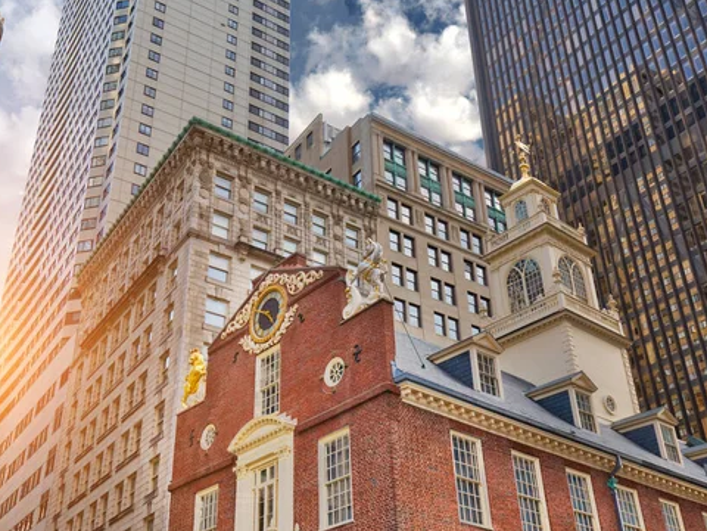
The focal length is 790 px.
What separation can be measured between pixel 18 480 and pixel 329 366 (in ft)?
197

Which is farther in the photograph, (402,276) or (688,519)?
(402,276)

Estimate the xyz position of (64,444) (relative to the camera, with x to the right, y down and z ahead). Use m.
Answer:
(-23.82, 14.73, 64.64)

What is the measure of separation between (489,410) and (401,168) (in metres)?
54.1

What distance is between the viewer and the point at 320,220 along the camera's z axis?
65382mm

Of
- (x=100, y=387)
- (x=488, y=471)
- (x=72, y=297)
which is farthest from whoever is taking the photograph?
(x=72, y=297)

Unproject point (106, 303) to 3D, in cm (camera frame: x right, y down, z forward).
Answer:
(-2118, 322, 6754)

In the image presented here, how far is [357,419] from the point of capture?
1005 inches

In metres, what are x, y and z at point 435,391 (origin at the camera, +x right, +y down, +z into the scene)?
(2.61, 4.03, 25.58)

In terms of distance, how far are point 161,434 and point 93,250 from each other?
32.2 m

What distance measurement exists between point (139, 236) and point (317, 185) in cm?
1539

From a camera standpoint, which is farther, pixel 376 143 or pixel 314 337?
pixel 376 143

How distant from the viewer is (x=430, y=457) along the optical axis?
2487 cm

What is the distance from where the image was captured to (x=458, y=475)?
83.6ft

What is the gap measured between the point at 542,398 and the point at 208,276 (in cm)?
2668

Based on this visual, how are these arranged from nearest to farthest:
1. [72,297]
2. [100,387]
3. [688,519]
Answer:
[688,519] < [100,387] < [72,297]

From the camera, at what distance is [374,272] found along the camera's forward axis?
1113 inches

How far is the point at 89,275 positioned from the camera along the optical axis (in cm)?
7379

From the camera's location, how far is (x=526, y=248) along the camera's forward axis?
4600 centimetres

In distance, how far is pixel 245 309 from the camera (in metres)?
33.9

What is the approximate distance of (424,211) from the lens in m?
77.2

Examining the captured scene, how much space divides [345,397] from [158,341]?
29495 mm

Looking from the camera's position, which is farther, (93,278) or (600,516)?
(93,278)
